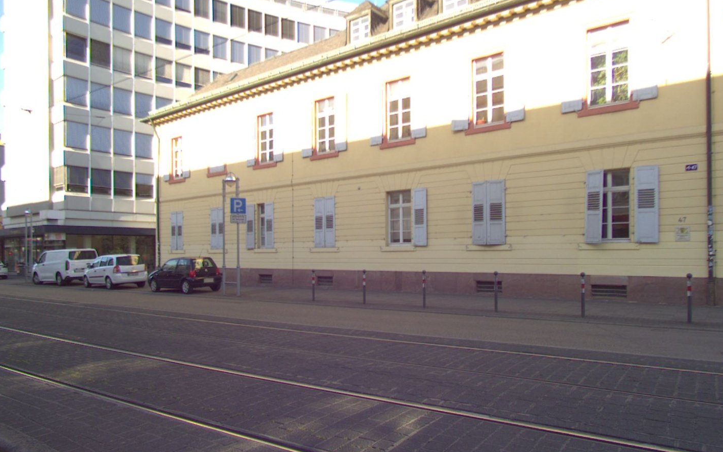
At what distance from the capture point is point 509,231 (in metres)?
16.5

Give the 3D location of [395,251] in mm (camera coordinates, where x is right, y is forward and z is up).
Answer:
(1259, 18835, -904)

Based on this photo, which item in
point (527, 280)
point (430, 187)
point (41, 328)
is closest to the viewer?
point (41, 328)

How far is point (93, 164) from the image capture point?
37910mm

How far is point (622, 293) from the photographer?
48.3 ft

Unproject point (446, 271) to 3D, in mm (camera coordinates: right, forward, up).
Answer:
(2904, 17675, -1535)

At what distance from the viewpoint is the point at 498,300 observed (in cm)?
1567

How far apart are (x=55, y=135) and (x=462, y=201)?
3368cm

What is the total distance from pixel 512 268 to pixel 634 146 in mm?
4707

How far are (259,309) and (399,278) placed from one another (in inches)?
233

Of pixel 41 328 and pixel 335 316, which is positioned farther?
pixel 335 316

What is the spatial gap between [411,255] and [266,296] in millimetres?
5474

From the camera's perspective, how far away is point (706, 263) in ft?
44.3

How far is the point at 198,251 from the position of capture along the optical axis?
26.0 m

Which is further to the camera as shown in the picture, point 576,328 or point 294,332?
point 576,328

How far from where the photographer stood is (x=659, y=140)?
14192 mm

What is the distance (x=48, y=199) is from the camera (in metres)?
36.8

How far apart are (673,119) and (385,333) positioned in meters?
10.3

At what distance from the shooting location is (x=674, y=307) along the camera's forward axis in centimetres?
1341

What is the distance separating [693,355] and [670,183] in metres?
8.08

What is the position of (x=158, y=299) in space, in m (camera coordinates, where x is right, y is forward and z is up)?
(-7.63, 18.57, -2.68)

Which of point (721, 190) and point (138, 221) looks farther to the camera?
point (138, 221)

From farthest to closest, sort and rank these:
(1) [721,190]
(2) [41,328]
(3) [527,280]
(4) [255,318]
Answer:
(3) [527,280]
(1) [721,190]
(4) [255,318]
(2) [41,328]
